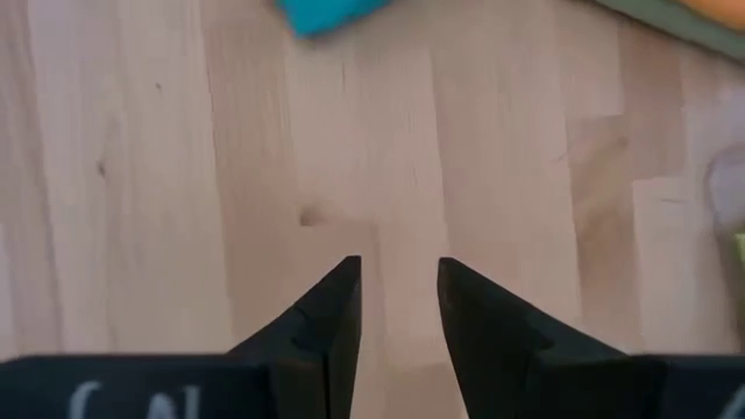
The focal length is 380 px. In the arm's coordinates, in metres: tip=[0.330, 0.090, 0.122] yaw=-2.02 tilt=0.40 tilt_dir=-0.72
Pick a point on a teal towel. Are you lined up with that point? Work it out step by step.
Teal towel: at (330, 18)
Going straight down, the gripper lands at: (365, 243)
Error right in the picture ≈ -0.024 m
Error up in the picture ≈ 0.134 m
Picture right, in the arm's axes = (cos(yaw), sin(yaw)) = (cos(-2.02), sin(-2.02)) = (-0.434, -0.901)
Picture up, in the arm's axes = (-sin(yaw), cos(yaw)) = (0.901, -0.434)
Move = error right × picture right + error up × picture up = -0.024 × (-0.434, -0.901) + 0.134 × (0.901, -0.434) = (0.131, -0.037) m
New position = tip + move = (0.330, 0.090) + (0.131, -0.037) = (0.461, 0.053) m
Distance to move = √(0.131² + (-0.037)²) = 0.136 m
Lined up (within 0.02 m)? 0.136 ≥ 0.02, so no
